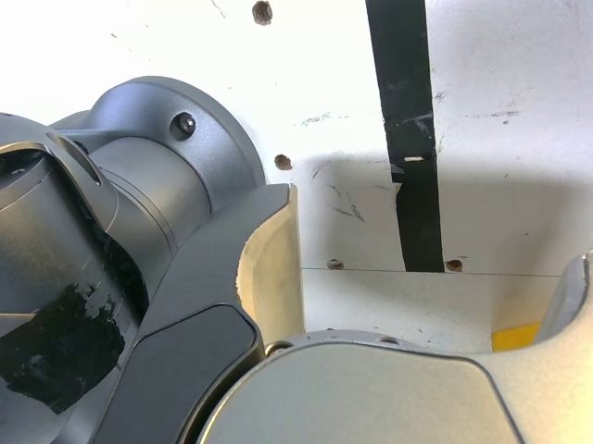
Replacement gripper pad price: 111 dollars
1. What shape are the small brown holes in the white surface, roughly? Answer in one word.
round
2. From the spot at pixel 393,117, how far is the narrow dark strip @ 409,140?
0.5 in.
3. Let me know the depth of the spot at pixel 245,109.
6.8 in.
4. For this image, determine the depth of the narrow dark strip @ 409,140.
6.2 in.
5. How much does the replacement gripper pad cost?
111 dollars
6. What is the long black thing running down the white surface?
a strip of black tape
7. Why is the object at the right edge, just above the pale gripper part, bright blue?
It isn't blue; the object there is yellow.
